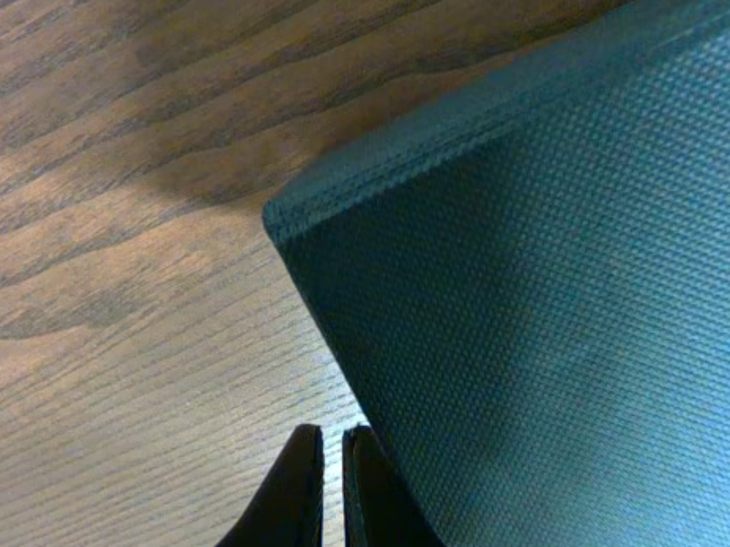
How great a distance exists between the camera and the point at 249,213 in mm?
144

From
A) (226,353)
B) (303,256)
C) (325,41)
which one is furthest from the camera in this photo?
(226,353)

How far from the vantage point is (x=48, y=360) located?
0.519ft

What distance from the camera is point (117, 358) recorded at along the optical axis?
0.16 m

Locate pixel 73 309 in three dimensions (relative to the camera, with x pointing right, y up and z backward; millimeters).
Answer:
(-90, -11, -153)

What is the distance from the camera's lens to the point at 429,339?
0.06 m

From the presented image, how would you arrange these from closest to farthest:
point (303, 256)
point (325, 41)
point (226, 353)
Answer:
point (303, 256) < point (325, 41) < point (226, 353)

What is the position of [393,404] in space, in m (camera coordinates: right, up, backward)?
(0.004, -0.017, -0.067)

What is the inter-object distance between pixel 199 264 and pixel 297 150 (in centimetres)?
4.4

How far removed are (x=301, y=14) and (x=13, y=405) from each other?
6.02 inches

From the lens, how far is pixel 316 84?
13.4 centimetres

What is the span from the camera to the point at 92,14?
129 millimetres

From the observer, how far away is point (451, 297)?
6.2cm

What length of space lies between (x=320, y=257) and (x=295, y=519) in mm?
31

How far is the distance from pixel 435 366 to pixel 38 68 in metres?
0.14

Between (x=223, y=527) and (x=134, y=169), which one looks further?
(x=223, y=527)

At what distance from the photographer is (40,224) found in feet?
0.48

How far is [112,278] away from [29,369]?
0.04m

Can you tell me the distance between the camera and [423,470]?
2.79 inches

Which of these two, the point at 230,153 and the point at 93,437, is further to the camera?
the point at 93,437

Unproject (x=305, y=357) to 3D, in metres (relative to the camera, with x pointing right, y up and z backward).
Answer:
(-0.019, -0.026, -0.157)

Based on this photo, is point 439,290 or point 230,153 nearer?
point 439,290

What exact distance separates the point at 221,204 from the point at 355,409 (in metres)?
0.07
